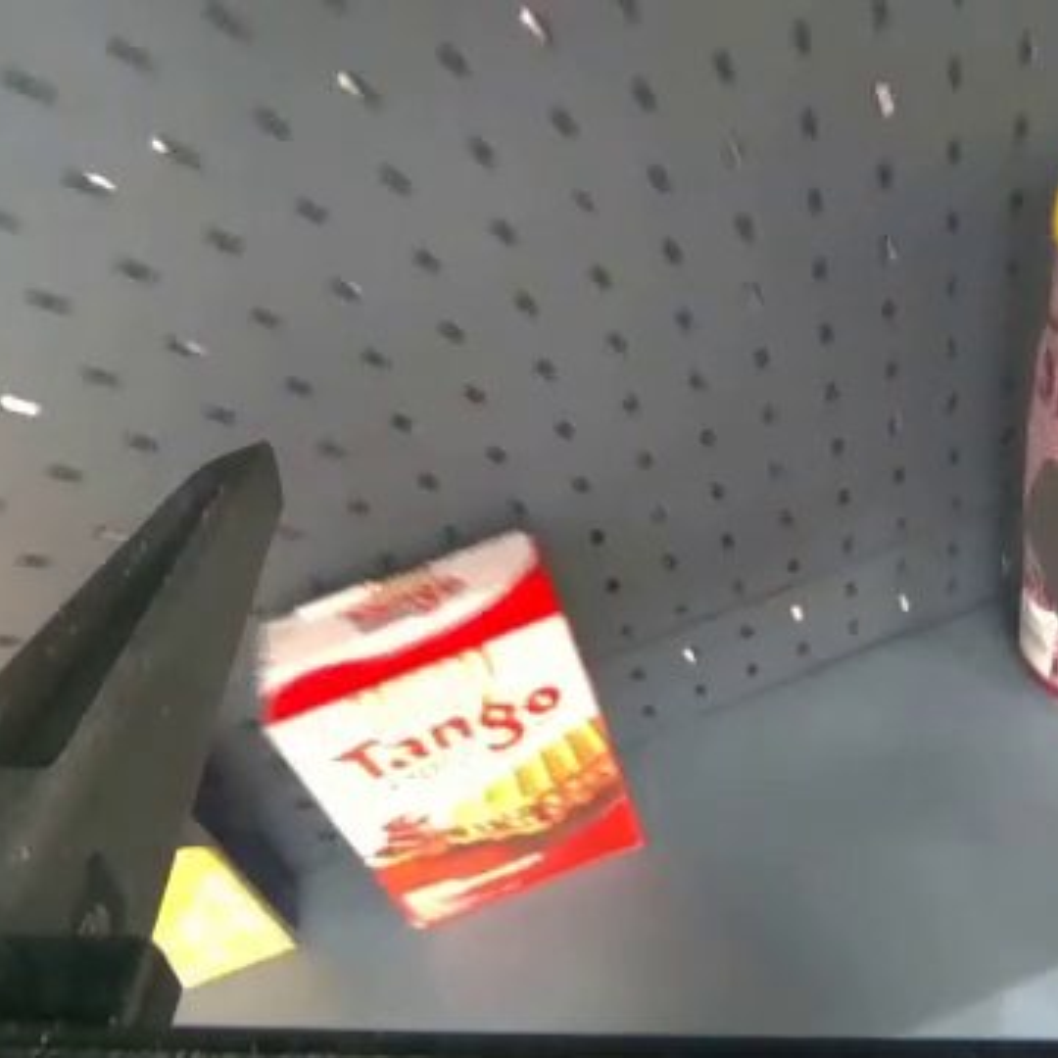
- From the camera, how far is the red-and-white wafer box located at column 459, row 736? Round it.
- Looks like 33 cm.
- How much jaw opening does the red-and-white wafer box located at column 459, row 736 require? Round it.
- Roughly 10 cm.
